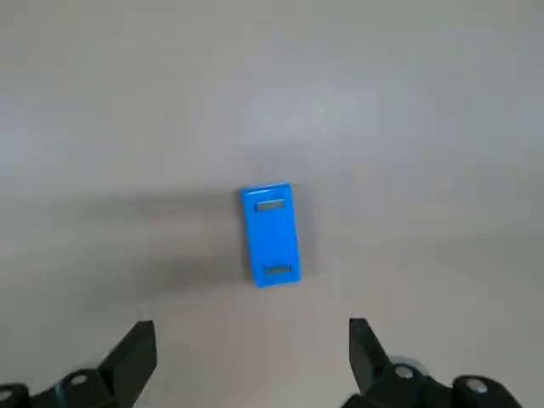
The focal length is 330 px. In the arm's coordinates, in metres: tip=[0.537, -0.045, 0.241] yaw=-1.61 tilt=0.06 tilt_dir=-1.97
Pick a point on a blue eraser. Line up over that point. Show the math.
Blue eraser: at (271, 235)
Where the gripper would land: (256, 229)
Error right in the picture ≈ 0.017 m
Error up in the picture ≈ -0.006 m
Picture right, in the arm's axes = (cos(yaw), sin(yaw)) = (cos(-1.61), sin(-1.61)) = (-0.039, -0.999)
Picture up, in the arm's axes = (-sin(yaw), cos(yaw)) = (0.999, -0.039)
Move = error right × picture right + error up × picture up = 0.017 × (-0.039, -0.999) + (-0.006) × (0.999, -0.039) = (-0.007, -0.017) m
Target = tip + move = (0.537, -0.045) + (-0.007, -0.017) = (0.530, -0.062) m
Length of the move = √((-0.007)² + (-0.017)²) = 0.018 m
Already lined up (within 0.02 m)? 0.018 < 0.02, so yes
